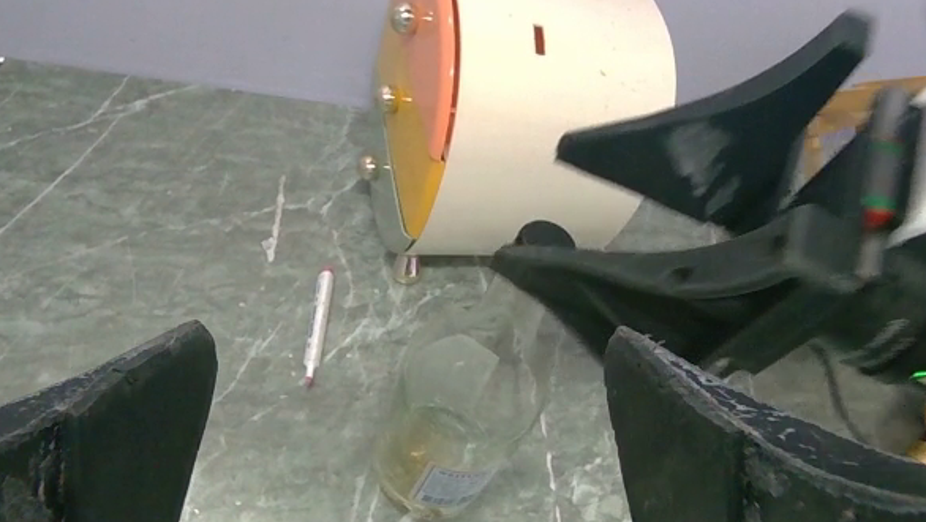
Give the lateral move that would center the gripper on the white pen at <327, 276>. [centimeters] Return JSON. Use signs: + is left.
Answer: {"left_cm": 8.9}
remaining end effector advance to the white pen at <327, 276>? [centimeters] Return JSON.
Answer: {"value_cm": 27.5}
